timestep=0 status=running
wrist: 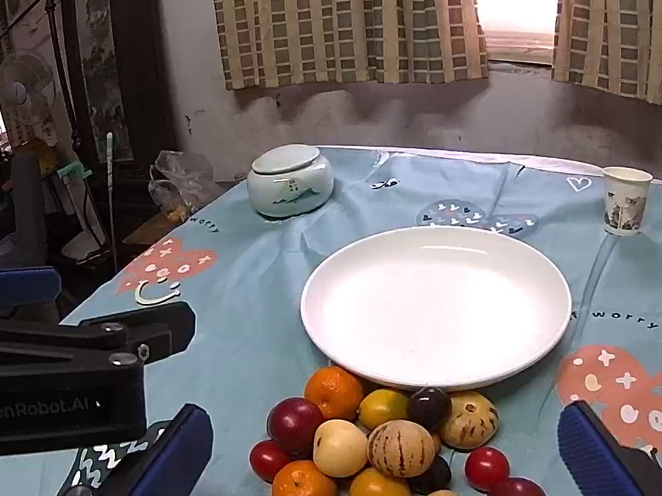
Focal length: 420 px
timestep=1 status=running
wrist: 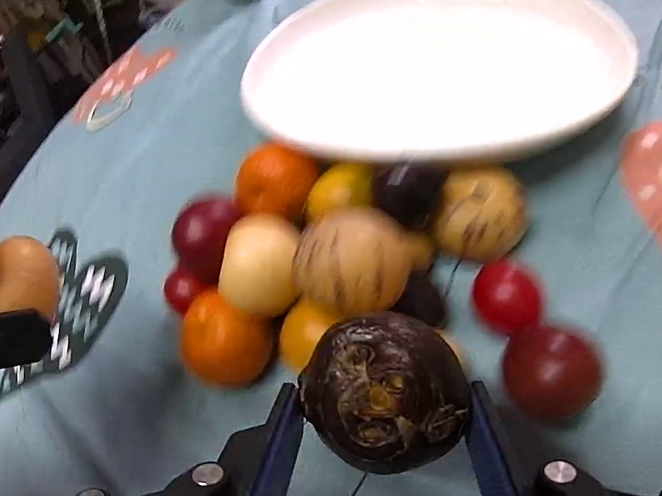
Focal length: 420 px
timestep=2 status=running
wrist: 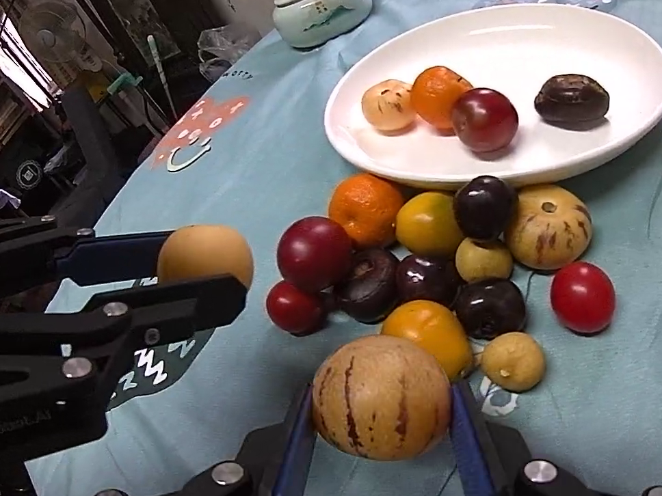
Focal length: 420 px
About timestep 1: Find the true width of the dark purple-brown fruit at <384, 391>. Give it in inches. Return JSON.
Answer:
{"result_in": 1.7}
